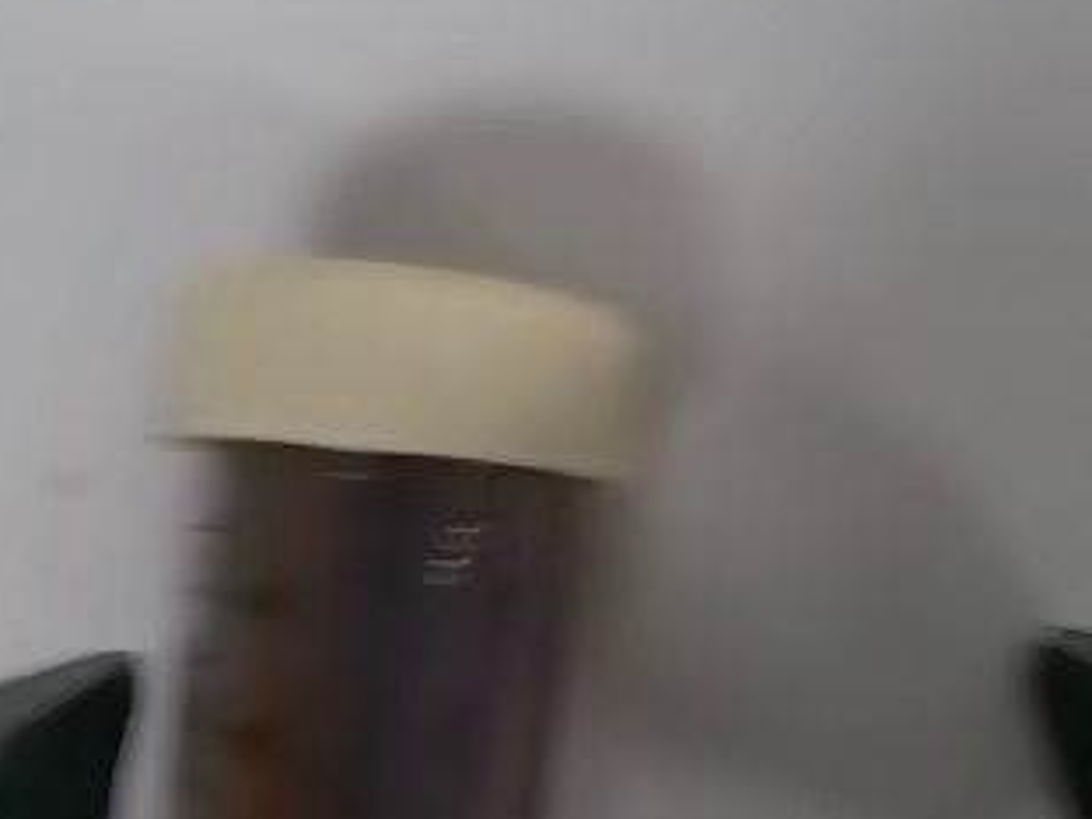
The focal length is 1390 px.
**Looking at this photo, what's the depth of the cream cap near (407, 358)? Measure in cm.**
9.0 centimeters.

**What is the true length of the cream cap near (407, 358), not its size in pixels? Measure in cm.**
It's 3.4 centimeters long.

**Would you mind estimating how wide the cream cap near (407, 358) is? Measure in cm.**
Best guess: 1.2 centimeters.

